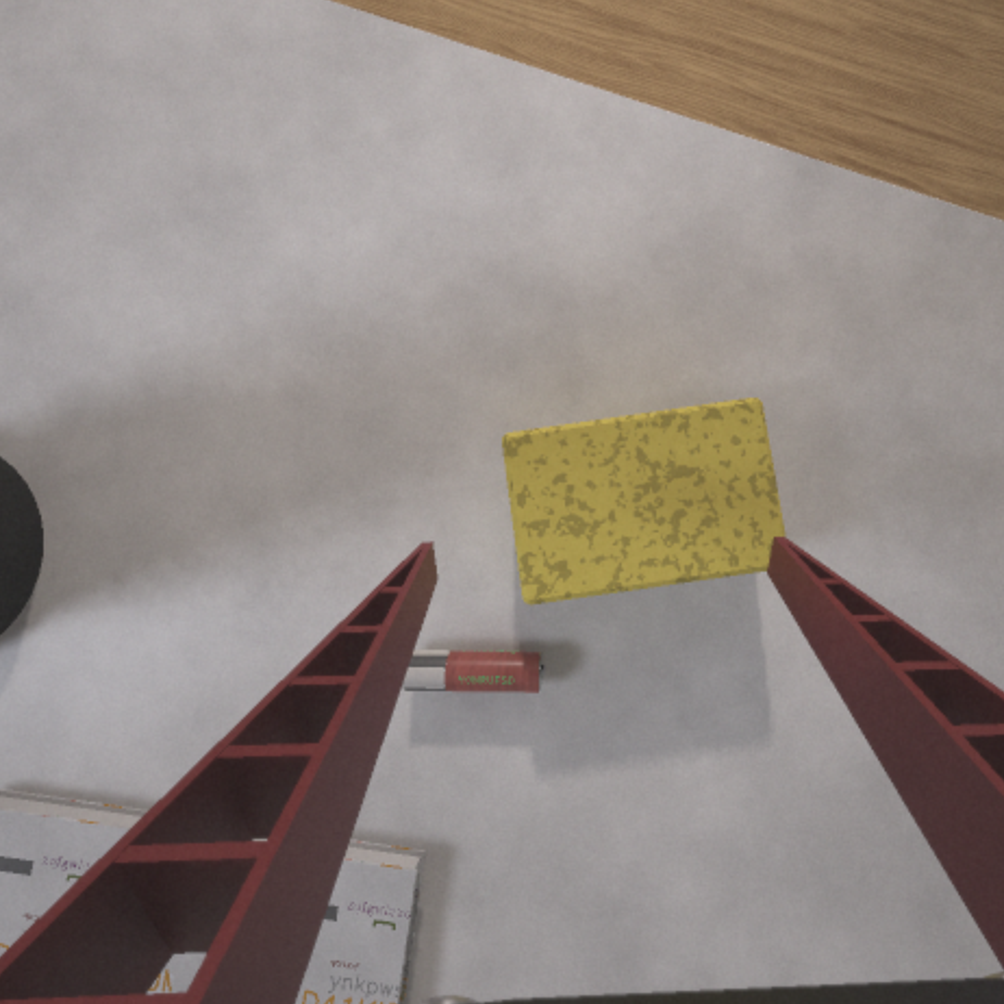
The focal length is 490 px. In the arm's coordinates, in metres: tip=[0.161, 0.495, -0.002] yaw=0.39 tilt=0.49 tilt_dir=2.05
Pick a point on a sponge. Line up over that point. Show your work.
Sponge: at (642, 500)
Going straight down, the gripper lands at: (598, 544)
Offset right in the picture ≈ 0.014 m
Offset up in the picture ≈ 0.014 m
Picture right, in the arm's axes = (cos(yaw), sin(yaw)) = (cos(0.39), sin(0.39)) = (0.925, 0.380)
Picture up, in the arm's axes = (-sin(yaw), cos(yaw)) = (-0.380, 0.925)
Move = offset right * picture right + offset up * picture up = 0.014 * (0.925, 0.380) + 0.014 * (-0.380, 0.925) = (0.008, 0.018) m
Goal = tip + move = (0.161, 0.495) + (0.008, 0.018) = (0.169, 0.513) m
Distance to move = sqrt(0.008^2 + 0.018^2) = 0.01970 m
Already lined up (within 0.02 m)? 0.01970 < 0.02, so yes
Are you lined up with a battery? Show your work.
Battery: at (474, 672)
Going straight down, the gripper lands at: (598, 544)
Offset right in the picture ≈ -0.044 m
Offset up in the picture ≈ -0.047 m
Picture right, in the arm's axes = (cos(yaw), sin(yaw)) = (cos(0.39), sin(0.39)) = (0.925, 0.380)
Picture up, in the arm's axes = (-sin(yaw), cos(yaw)) = (-0.380, 0.925)
Move = offset right * picture right + offset up * picture up = -0.044 * (0.925, 0.380) + (-0.047) * (-0.380, 0.925) = (-0.023, -0.060) m
Goal = tip + move = (0.161, 0.495) + (-0.023, -0.060) = (0.138, 0.435) m
Distance to move = sqrt((-0.023)^2 + (-0.060)^2) = 0.064 m
Lined up (within 0.02 m)? 0.064 >= 0.02, so no
